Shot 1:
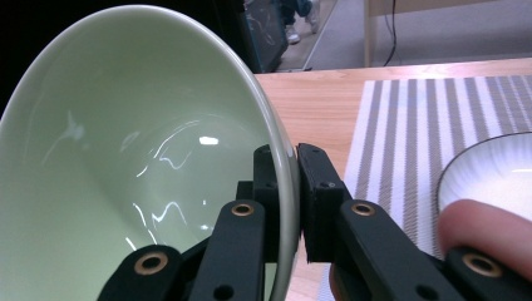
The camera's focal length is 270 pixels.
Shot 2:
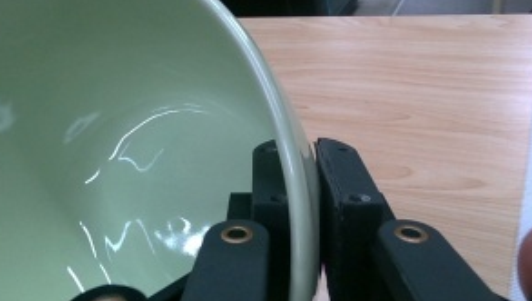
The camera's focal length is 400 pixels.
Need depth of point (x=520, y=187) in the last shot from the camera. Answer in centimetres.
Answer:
Roughly 26.4 centimeters from the viewpoint.
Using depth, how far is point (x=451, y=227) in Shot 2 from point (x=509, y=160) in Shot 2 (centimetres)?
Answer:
I get 7.4 centimeters.
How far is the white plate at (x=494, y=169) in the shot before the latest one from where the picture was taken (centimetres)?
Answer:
The white plate at (x=494, y=169) in the shot before the latest one sits about 24.3 centimeters away.
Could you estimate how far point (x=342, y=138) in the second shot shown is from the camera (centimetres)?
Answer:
Maybe 34.6 centimeters.
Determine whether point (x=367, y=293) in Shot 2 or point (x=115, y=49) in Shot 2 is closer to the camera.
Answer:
That's point (x=367, y=293) in Shot 2.
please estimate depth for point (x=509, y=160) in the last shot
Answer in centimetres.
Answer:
The depth is 28.2 centimeters.
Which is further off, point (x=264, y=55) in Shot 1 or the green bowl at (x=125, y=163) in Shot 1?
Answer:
Point (x=264, y=55) in Shot 1 is further away.
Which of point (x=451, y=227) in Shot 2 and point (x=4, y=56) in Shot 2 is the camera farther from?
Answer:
It's point (x=451, y=227) in Shot 2.
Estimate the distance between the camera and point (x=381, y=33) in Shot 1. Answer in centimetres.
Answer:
Roughly 161.9 centimeters.
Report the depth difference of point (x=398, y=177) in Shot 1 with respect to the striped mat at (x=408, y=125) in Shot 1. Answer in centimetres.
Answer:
Close to -4.9 centimeters.
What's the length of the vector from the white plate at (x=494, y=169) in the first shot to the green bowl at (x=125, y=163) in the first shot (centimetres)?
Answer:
About 30.6 centimeters, straight-line.
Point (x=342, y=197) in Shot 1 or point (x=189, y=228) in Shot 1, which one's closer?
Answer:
The closer one is point (x=342, y=197) in Shot 1.
